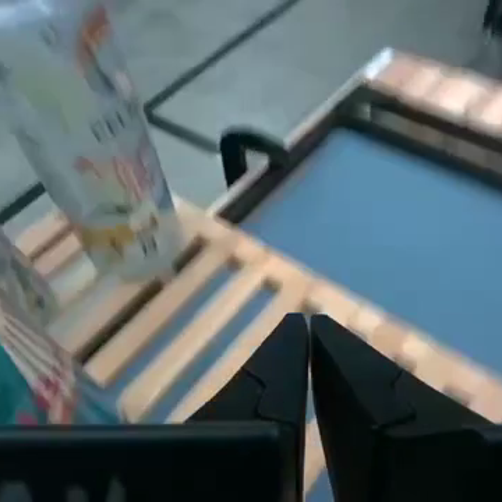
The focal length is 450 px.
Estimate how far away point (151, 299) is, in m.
0.26
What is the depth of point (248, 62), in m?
2.17
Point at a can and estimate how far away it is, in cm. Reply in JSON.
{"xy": [39, 43], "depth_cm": 16.1}
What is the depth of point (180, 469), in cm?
3.6
